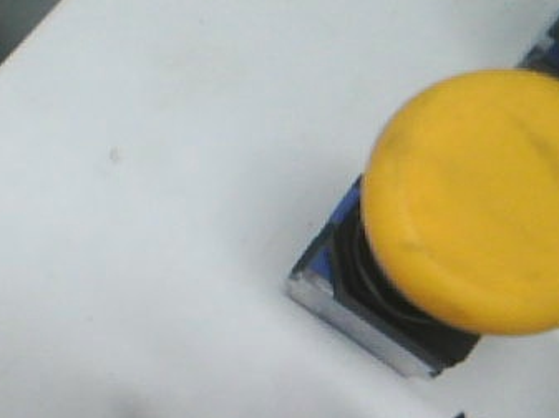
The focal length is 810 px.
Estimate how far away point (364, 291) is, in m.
0.150
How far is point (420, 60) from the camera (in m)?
0.194
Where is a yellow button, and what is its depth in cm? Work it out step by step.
Pixel: (505, 194)
Endpoints: (503, 70), (503, 332)
Size in the image = 332 - 70 = 262 px
True size: about 3.7 cm
Distance from the camera = focal length * true size / size in the image = 810 * 3.7 / 262 = 11.4 cm
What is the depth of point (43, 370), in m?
0.181
